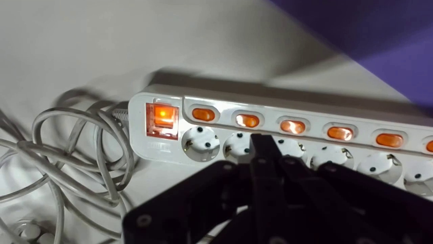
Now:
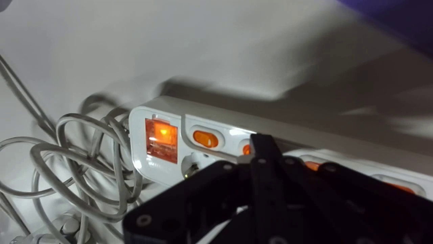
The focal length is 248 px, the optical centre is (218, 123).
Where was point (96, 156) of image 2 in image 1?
[72, 152]
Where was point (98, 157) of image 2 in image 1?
[73, 153]
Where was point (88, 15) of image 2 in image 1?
[72, 12]
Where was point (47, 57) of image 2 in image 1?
[13, 51]
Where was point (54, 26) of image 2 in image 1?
[26, 19]
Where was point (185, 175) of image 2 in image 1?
[184, 151]
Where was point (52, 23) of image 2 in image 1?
[23, 16]
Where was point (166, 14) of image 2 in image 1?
[160, 16]
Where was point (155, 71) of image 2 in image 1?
[145, 66]
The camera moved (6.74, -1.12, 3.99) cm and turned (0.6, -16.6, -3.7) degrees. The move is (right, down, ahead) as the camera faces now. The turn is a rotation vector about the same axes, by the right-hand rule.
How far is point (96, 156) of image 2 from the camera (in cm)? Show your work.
Match in image 1: (72, 152)
Lens distortion: small
Corrected for the turn = (72, 152) rotated by (-0.6, 16.6, 3.7) degrees = (155, 145)
Parallax in x = 155 − 96 = 59 px
Pixels from centre = 155 − 218 = -63 px
Depth = (focal length × move right − pixels from centre × move ahead) / parallax = (248 × 6.74 − (-63) × 3.99) / 59 = (1671.52 − (-251.37)) / 59 = 1922.89 / 59 = 32.6 cm
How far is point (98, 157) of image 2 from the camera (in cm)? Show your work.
Match in image 1: (73, 153)
Lens distortion: small
Corrected for the turn = (73, 153) rotated by (-0.6, 16.6, 3.7) degrees = (156, 146)
Parallax in x = 156 − 98 = 58 px
Pixels from centre = 156 − 218 = -62 px
Depth = (focal length × move right − pixels from centre × move ahead) / parallax = (248 × 6.74 − (-62) × 3.99) / 58 = (1671.52 − (-247.38)) / 58 = 1918.9 / 58 = 33.1 cm
